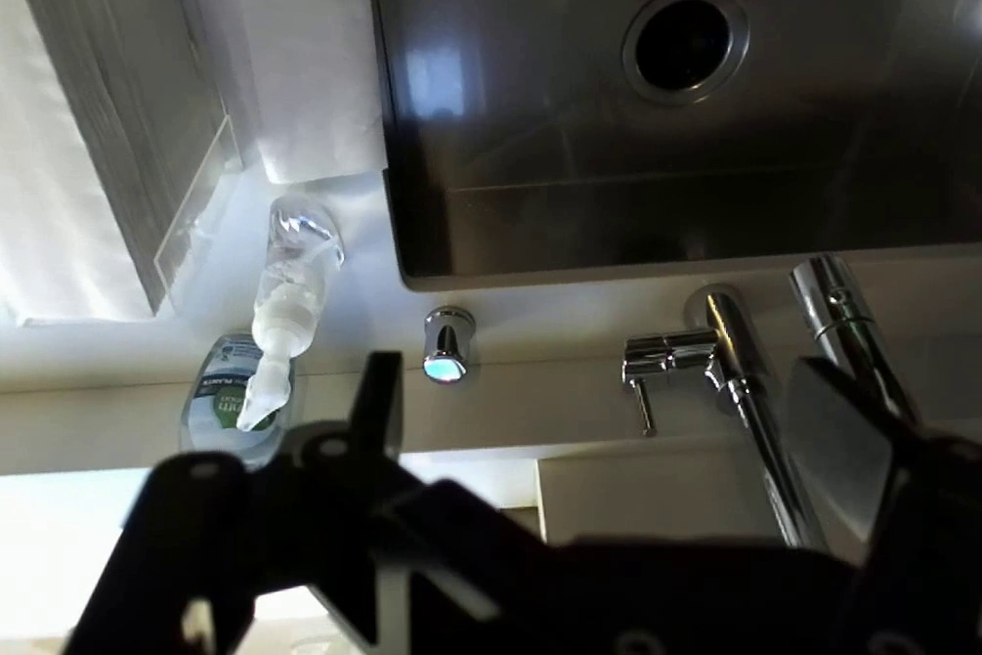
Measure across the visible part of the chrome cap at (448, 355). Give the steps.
Actual size ≈ 7.1 cm
Edges: (447, 384), (450, 306)
Size in the image = √((450 − 447)² + (384 − 306)²) = 78 px
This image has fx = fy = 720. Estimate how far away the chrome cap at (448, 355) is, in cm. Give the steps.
Distance = focal length × actual size / size in the image = 720 × 7.1 / 78 = 65.5 cm
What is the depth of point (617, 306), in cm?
66.0
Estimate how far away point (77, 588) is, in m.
0.790
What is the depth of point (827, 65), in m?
0.698
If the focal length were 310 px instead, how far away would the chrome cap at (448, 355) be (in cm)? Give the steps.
Distance = focal length × actual size / size in the image = 310 × 7.1 / 78 = 28.2 cm
